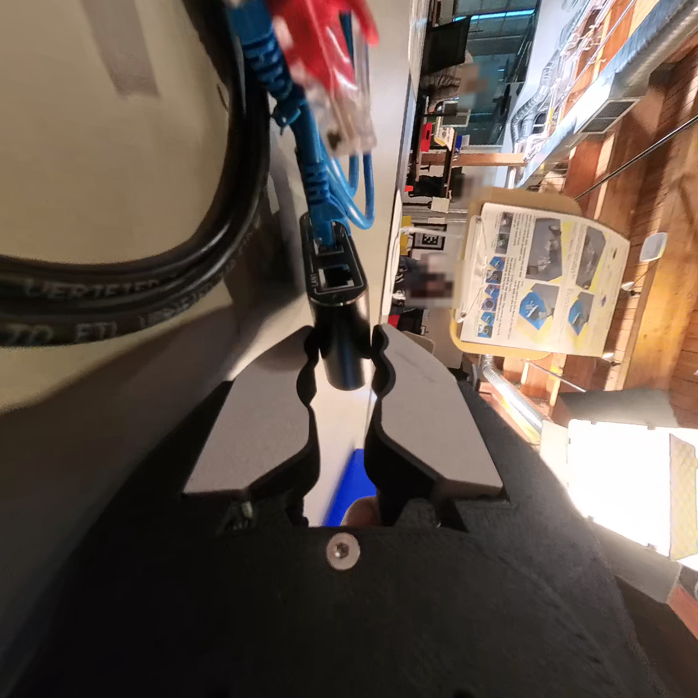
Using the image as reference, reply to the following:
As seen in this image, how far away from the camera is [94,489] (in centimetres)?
6.7

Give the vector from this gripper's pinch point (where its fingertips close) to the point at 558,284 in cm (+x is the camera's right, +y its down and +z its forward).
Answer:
(44.4, -12.8, 47.3)

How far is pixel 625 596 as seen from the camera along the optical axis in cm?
221.5

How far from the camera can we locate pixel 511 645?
4.0cm

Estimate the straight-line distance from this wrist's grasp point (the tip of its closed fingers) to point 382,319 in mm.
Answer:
446

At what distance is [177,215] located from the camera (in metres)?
0.079

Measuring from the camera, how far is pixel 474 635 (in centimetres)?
4.1

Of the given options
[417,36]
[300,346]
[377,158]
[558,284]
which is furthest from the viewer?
[558,284]

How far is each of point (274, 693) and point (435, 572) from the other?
2.7 cm

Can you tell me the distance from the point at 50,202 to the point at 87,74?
0.085ft

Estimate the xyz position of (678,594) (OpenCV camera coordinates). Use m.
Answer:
(2.193, 1.635, 1.947)

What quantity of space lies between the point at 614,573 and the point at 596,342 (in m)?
0.468

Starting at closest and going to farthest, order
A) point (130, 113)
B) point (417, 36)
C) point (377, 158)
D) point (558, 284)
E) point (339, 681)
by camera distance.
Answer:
point (339, 681)
point (130, 113)
point (377, 158)
point (417, 36)
point (558, 284)

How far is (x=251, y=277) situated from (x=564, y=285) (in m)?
0.713

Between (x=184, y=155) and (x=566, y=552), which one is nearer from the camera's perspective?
(x=566, y=552)

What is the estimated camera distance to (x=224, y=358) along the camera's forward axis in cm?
10.7

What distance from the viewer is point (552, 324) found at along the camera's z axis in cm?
62.7

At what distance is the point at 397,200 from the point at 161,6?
1.658 ft

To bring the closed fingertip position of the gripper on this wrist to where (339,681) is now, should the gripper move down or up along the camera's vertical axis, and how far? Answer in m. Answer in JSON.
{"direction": "down", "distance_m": 0.051}

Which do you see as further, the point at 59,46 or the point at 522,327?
the point at 522,327

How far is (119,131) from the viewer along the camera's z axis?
2.43 inches

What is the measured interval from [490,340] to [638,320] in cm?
341.7

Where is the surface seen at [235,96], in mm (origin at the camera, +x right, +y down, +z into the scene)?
(-36, -80, 93)

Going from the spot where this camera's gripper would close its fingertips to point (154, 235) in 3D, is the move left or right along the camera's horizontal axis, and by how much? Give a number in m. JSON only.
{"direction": "left", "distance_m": 0.047}

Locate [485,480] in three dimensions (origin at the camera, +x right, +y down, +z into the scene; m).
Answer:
(0.030, 0.029, 0.065)

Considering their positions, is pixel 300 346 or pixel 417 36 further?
pixel 417 36

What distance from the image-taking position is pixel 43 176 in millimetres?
51
